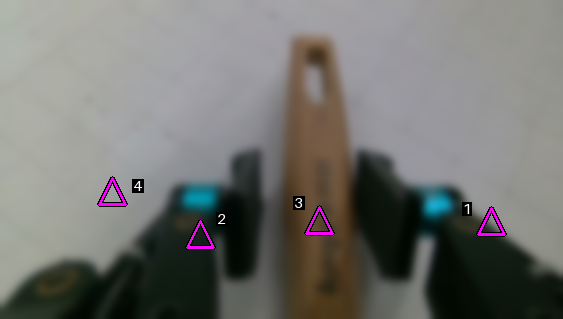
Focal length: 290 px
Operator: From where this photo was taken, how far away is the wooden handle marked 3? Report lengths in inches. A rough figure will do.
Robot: 3 inches
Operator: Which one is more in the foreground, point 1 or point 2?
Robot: point 2
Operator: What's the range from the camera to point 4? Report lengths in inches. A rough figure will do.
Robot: 4 inches
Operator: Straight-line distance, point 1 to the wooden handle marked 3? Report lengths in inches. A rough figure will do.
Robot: 3 inches
